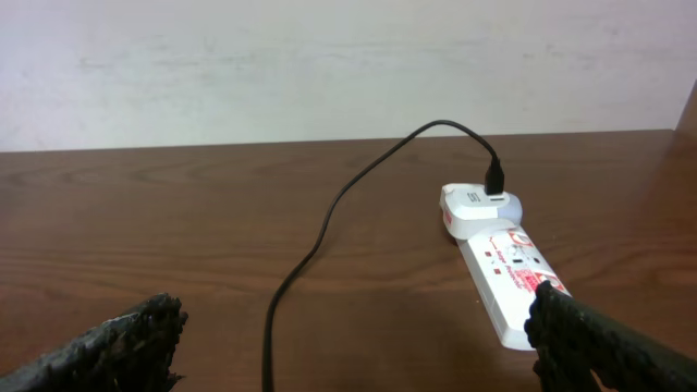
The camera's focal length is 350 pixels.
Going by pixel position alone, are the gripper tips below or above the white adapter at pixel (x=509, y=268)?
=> Below
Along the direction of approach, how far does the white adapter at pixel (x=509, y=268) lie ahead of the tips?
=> 177 mm
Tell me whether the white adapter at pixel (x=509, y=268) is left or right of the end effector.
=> Right
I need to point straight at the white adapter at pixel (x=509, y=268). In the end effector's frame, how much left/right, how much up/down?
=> Right: 139 mm / down: 111 mm
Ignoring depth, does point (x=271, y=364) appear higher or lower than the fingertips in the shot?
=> Lower
